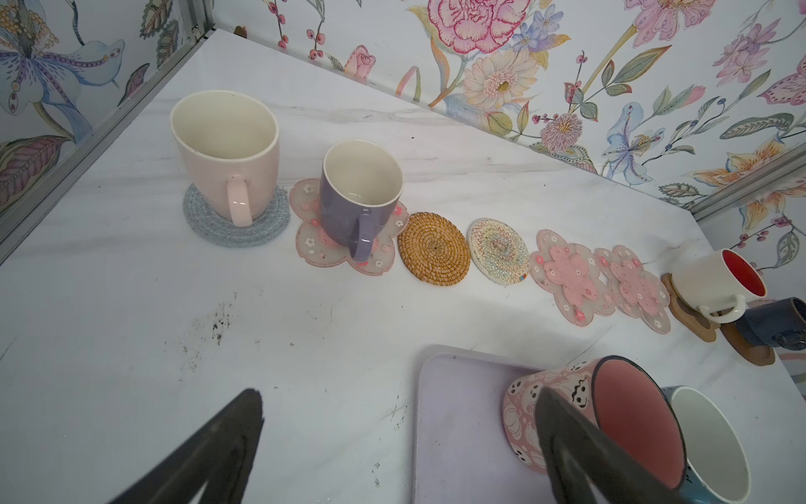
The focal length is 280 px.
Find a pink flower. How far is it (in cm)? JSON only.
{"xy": [474, 23], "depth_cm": 48.6}
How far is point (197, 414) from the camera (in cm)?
22.8
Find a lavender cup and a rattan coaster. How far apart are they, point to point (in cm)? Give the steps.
Lavender cup: at (376, 170), depth: about 33.3 cm
Rattan coaster: at (435, 253), depth: about 38.2 cm
Gap across the image: about 11.8 cm
Depth gap = 38.2 - 33.3 = 4.9 cm
Distance = sqrt(gap across the image^2 + depth gap^2) = sqrt(11.8^2 + 4.9^2) = 12.8 cm
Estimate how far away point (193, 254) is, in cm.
28.5
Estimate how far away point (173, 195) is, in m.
0.31
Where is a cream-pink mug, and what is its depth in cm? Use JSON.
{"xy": [225, 130], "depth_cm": 27.6}
